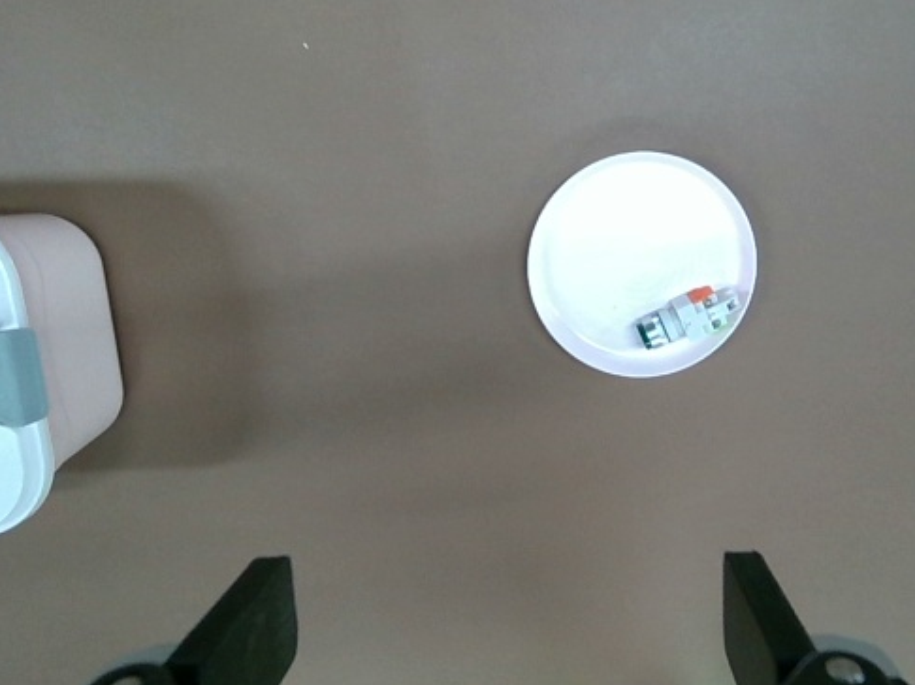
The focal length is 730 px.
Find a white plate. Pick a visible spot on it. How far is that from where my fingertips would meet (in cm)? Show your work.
Where the fingertips would meet: at (509, 567), depth ≈ 16.4 cm
White plate: at (642, 228), depth ≈ 59.7 cm
Ahead = object depth - fingertip depth = 59.7 - 16.4 = 43.3 cm
Right of the fingertips ≈ 8.0 cm
Down from the fingertips ≈ -12.0 cm
Total distance = √(ahead² + right² + down²) = √(43.3² + 8.0² + (-12.0)²) = 45.6 cm
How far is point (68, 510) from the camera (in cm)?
66.8
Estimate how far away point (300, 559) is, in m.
0.672
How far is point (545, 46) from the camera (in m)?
0.572
